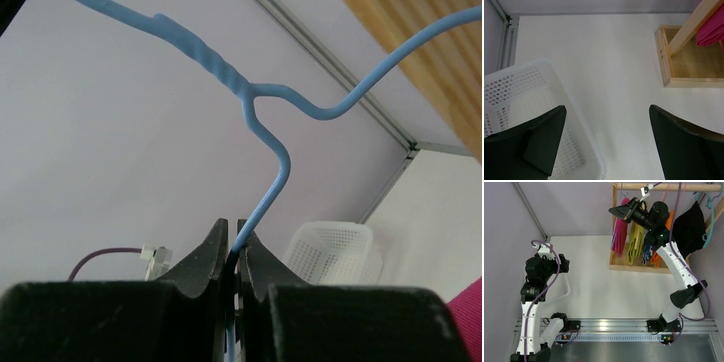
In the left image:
Prompt: does the surface at (388, 181) sit closer to the lens than the surface at (206, 40) does
Response: no

Prompt: At what distance from the camera does the surface at (412, 116) appear? (Unit: millimeters) Tell me briefly.
Response: 735mm from the camera.

Prompt: Find which of the surface at (17, 25) and the surface at (391, 348) lies farther from the camera. Tell me briefly.
Response: The farther one is the surface at (17, 25).

Prompt: The surface at (241, 158) — depth? (Unit: millimeters) Tell me briefly.
Response: Its depth is about 755mm.

